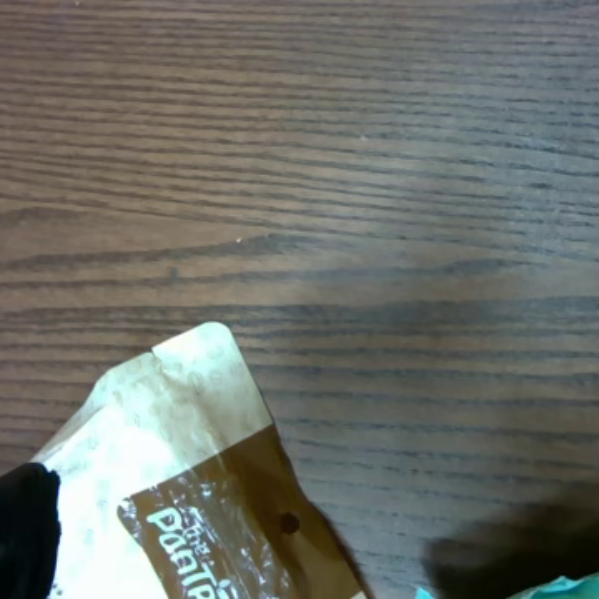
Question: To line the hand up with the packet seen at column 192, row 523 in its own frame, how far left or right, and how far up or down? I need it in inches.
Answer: 2.1 inches left, 3.0 inches down

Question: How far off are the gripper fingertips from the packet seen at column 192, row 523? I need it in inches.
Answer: 4.4 inches

